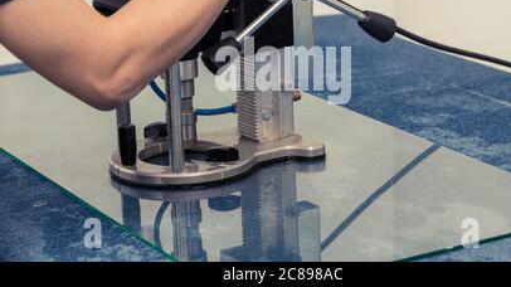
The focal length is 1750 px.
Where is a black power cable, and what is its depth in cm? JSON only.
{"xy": [441, 45], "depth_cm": 272.3}
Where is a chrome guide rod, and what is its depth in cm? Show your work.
Pixel: (175, 118)
Endpoints: (174, 64), (176, 173)
Size in the image = sqrt((176 - 174)^2 + (173 - 64)^2) = 109 px
Actual size: about 13.8 cm
Distance = focal length * actual size / size in the image = 1750 * 13.8 / 109 = 221.6 cm
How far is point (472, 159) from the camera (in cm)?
233.3
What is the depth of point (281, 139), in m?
2.378
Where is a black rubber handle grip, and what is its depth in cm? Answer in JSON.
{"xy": [111, 0], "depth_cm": 225.1}
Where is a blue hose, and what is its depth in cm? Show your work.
Pixel: (198, 111)
Endpoints: (150, 87), (234, 112)
Size in the image = sqrt((234 - 150)^2 + (112 - 87)^2) = 88 px
Actual size: about 12.4 cm
Distance = focal length * actual size / size in the image = 1750 * 12.4 / 88 = 246.6 cm
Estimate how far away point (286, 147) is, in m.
2.354
